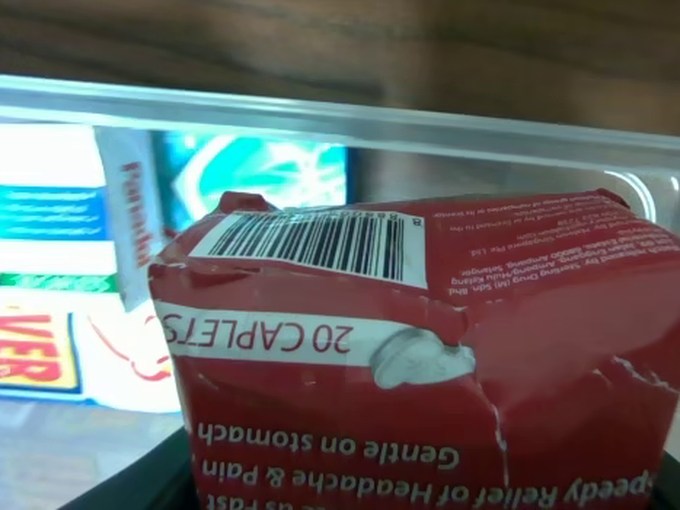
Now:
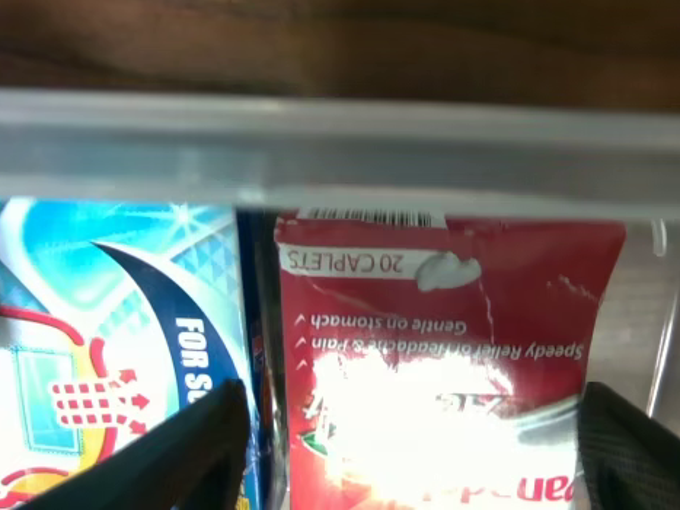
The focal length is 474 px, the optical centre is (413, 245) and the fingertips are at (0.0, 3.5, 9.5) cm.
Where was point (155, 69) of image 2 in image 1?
[284, 70]
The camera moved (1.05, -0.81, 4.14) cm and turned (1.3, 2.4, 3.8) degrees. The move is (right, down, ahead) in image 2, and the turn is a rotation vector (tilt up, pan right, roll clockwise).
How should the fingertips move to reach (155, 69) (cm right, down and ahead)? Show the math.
Match in image 1: (284, 70)
Lens distortion: small
With the camera's turn undone = (284, 70) rotated by (-1.3, -2.4, -3.8) degrees = (252, 90)
Disparity in x = 252 - 155 = 97 px
Pixels from centre = 252 - 413 = -161 px
Depth = (focal length · move right - pixels from centre · move ahead) / disparity = (474 · 1.05 - (-161) · 4.14) / 97 = (497.7 - (-666.54)) / 97 = 1164.24 / 97 = 12.0 cm
Right of the camera = (x - centre x) · depth / focal length = (155 - 413) · 12.0 / 474 = -6.5 cm
Down from the camera = (y - centre y) · depth / focal length = (69 - 245) · 12.0 / 474 = -4.5 cm
From the fingertips = (right, down, depth) - fingertips = (-6.5, -4.5, 12.0) - (0.0, 3.5, 9.5) = (-6.5, -8.0, 2.5) cm
Would closing now pinch that exact spot? no
